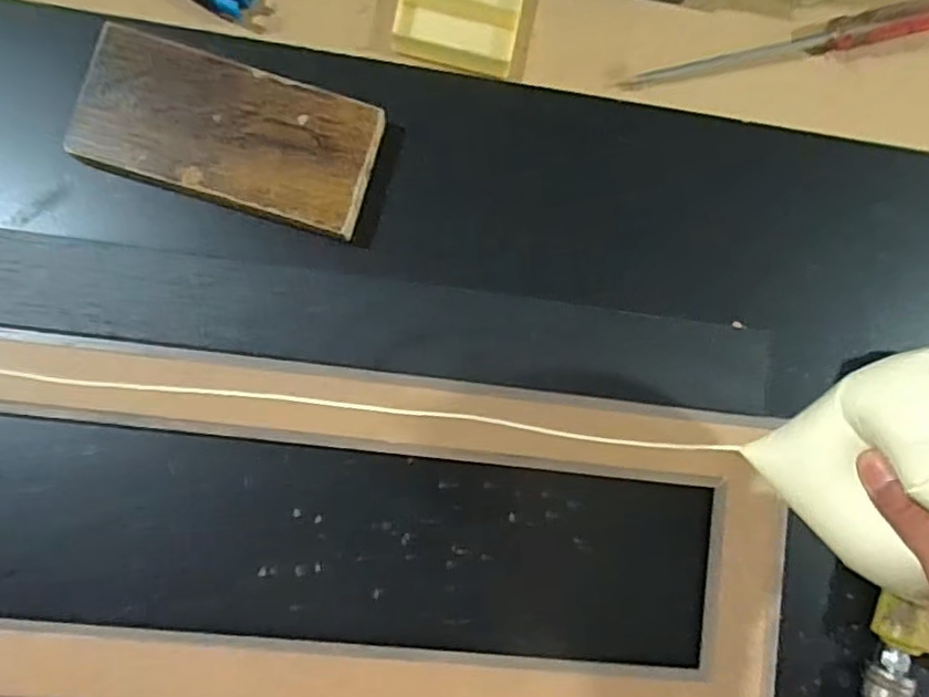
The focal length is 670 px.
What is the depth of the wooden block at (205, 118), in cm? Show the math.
Endpoints: (80, 85), (370, 180)
True span: about 17.0 cm
Span in pixels = sqrt((370 - 80)^2 + (180 - 85)^2) = 305 px
Distance = focal length * true span / span in pixels = 670 * 17.0 / 305 = 37.3 cm
